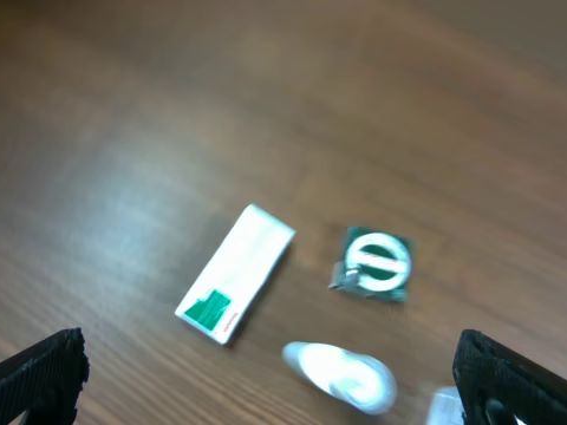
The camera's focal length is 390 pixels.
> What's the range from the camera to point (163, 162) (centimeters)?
roughly 40.0 centimetres
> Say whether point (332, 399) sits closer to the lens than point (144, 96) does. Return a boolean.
true
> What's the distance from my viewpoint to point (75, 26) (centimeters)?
roughly 44.1 centimetres
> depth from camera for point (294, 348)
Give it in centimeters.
roughly 35.2 centimetres
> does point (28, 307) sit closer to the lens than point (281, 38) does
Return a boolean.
true
